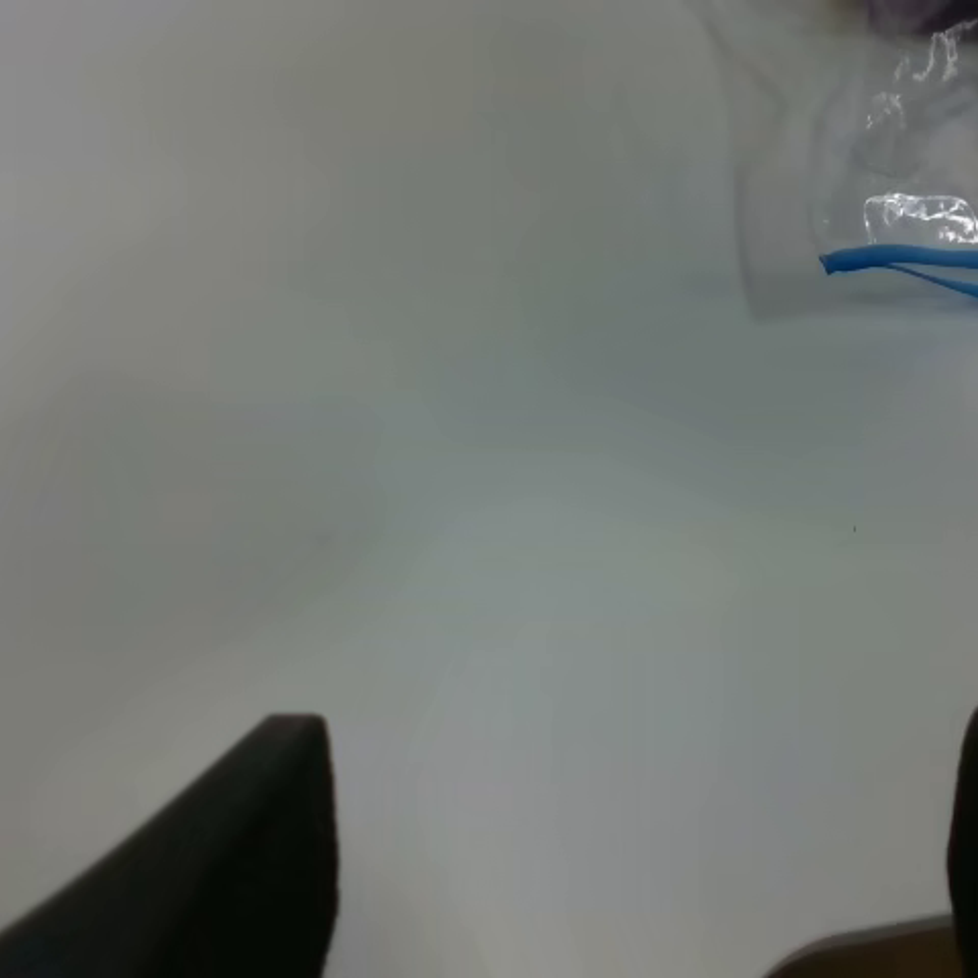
**Question:** With respect to the gripper, is the blue zip strip near (873, 255) located on the left or on the right?
**Answer:** right

**Question:** What's the remaining forward stroke to the blue zip strip near (873, 255) (cm)?
**Answer:** 37.8 cm

